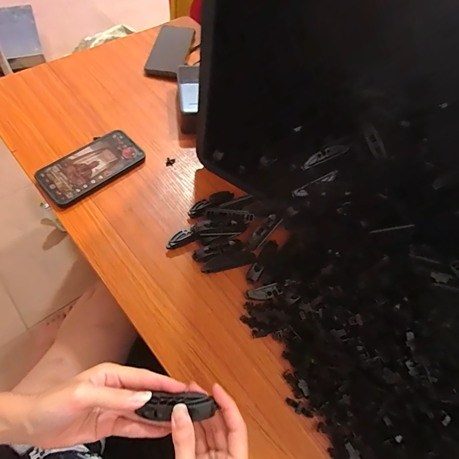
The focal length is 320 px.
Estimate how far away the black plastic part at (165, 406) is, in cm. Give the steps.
Edge pixels: (136, 410), (218, 409)
Physical size across the line of sight: about 7.4 cm
Size in pixels = sqrt((218 - 136)^2 + (410 - 409)^2) = 82 px
Distance = focal length * physical size / size in pixels = 320 * 7.4 / 82 = 28.9 cm
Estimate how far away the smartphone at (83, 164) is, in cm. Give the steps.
Edge pixels: (46, 195), (136, 144)
Physical size across the line of sight: about 16.9 cm
Size in pixels = sqrt((136 - 46)^2 + (195 - 144)^2) = 103 px
Distance = focal length * physical size / size in pixels = 320 * 16.9 / 103 = 52.5 cm
